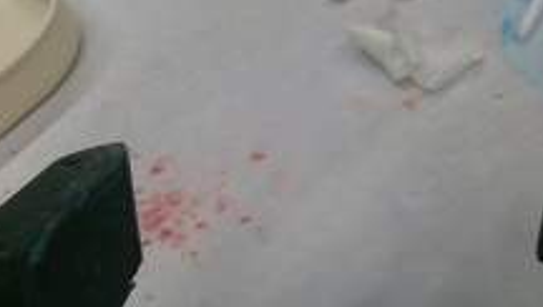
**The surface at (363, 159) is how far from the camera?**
About 148 mm

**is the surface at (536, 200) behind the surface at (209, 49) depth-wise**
No

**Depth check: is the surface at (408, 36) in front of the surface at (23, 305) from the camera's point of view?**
No

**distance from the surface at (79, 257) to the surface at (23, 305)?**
About 13 mm

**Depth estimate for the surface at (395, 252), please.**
About 128 mm

